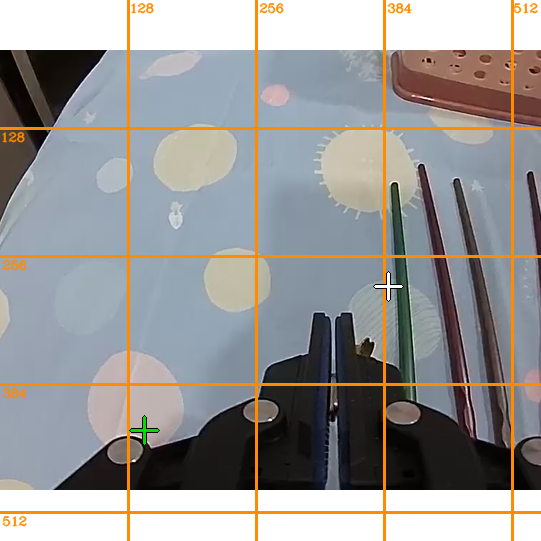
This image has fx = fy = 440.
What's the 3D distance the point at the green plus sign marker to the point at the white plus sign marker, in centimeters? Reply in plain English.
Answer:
The distance from the point at the green plus sign marker to the point at the white plus sign marker is 14.1 centimeters.
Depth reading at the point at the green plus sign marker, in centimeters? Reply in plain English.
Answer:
The distance from the camera to the point at the green plus sign marker is 18.9 centimeters.
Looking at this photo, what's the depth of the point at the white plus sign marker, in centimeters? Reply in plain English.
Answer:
The range from the camera to the point at the white plus sign marker is 22.3 centimeters.
